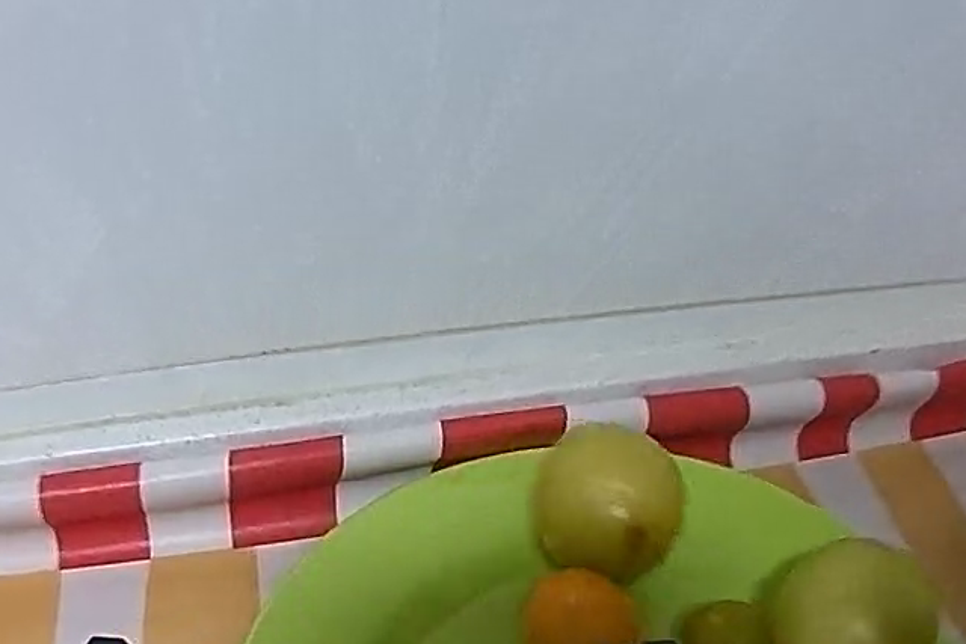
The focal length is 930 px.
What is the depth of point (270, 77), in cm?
24.7
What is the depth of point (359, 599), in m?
0.28
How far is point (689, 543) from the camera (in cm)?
29.7
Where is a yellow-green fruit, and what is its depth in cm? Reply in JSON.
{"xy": [606, 487], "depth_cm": 27.7}
